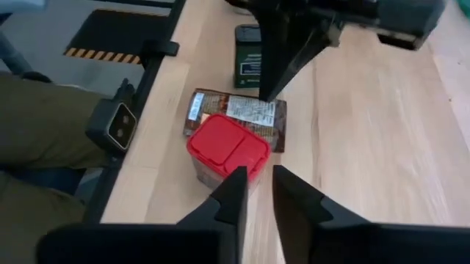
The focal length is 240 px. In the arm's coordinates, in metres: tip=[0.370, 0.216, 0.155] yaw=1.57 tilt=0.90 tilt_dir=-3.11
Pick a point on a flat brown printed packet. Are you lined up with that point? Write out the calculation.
Flat brown printed packet: at (236, 110)
Where the gripper would land if it went straight down: (254, 229)
Error right in the picture ≈ -0.017 m
Error up in the picture ≈ 0.140 m
Picture right, in the arm's axes = (cos(yaw), sin(yaw)) = (cos(1.57), sin(1.57)) = (0.001, 1.000)
Picture up, in the arm's axes = (-sin(yaw), cos(yaw)) = (-1.000, 0.001)
Move = error right × picture right + error up × picture up = -0.017 × (0.001, 1.000) + 0.140 × (-1.000, 0.001) = (-0.140, -0.017) m
Target = tip + move = (0.370, 0.216) + (-0.140, -0.017) = (0.230, 0.199) m
Distance to move = √((-0.140)² + (-0.017)²) = 0.141 m
Lined up (within 0.02 m)? 0.141 ≥ 0.02, so no
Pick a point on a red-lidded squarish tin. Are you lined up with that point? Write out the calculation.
Red-lidded squarish tin: at (227, 149)
Where the gripper would land if it went straight down: (254, 229)
Error right in the picture ≈ -0.022 m
Error up in the picture ≈ 0.050 m
Picture right, in the arm's axes = (cos(yaw), sin(yaw)) = (cos(1.57), sin(1.57)) = (0.001, 1.000)
Picture up, in the arm's axes = (-sin(yaw), cos(yaw)) = (-1.000, 0.001)
Move = error right × picture right + error up × picture up = -0.022 × (0.001, 1.000) + 0.050 × (-1.000, 0.001) = (-0.050, -0.022) m
Target = tip + move = (0.370, 0.216) + (-0.050, -0.022) = (0.320, 0.194) m
Distance to move = √((-0.050)² + (-0.022)²) = 0.055 m
Lined up (within 0.02 m)? 0.055 ≥ 0.02, so no
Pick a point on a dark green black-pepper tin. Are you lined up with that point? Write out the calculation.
Dark green black-pepper tin: at (250, 66)
Where the gripper would land if it went straight down: (254, 229)
Error right in the picture ≈ 0.001 m
Error up in the picture ≈ 0.185 m
Picture right, in the arm's axes = (cos(yaw), sin(yaw)) = (cos(1.57), sin(1.57)) = (0.001, 1.000)
Picture up, in the arm's axes = (-sin(yaw), cos(yaw)) = (-1.000, 0.001)
Move = error right × picture right + error up × picture up = 0.001 × (0.001, 1.000) + 0.185 × (-1.000, 0.001) = (-0.185, 0.001) m
Target = tip + move = (0.370, 0.216) + (-0.185, 0.001) = (0.185, 0.217) m
Distance to move = √((-0.185)² + 0.001²) = 0.185 m
Lined up (within 0.02 m)? 0.185 ≥ 0.02, so no
